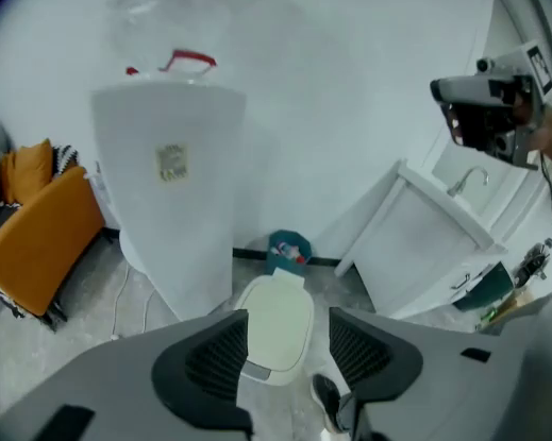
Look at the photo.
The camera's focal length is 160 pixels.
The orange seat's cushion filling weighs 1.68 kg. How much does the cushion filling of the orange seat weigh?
The cushion filling of the orange seat weighs 1.68 kg.
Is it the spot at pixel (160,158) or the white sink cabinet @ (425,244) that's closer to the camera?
The spot at pixel (160,158)
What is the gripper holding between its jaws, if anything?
Nothing, it's empty
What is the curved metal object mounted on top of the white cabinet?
It is a faucet.
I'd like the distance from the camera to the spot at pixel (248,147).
598 millimetres
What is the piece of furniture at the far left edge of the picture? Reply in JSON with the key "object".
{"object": "armchair"}
